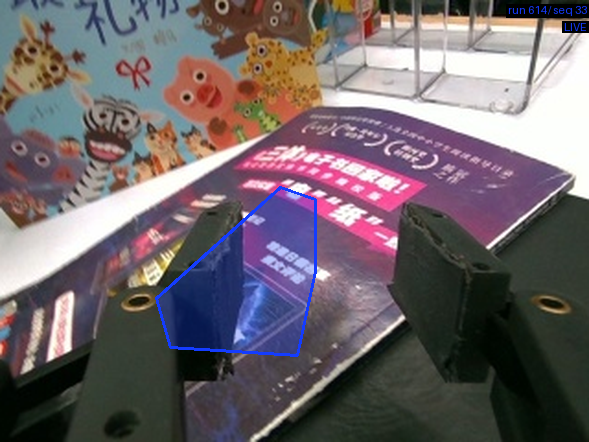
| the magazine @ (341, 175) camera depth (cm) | 19.7 |
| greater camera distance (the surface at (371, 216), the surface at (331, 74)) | surface at (331, 74) |
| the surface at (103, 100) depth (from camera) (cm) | 28.2 |
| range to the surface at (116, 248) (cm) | 22.8 |
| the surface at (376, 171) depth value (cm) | 19.3 |
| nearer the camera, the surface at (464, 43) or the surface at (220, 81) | surface at (220, 81) |
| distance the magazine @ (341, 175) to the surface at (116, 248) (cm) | 13.4 |
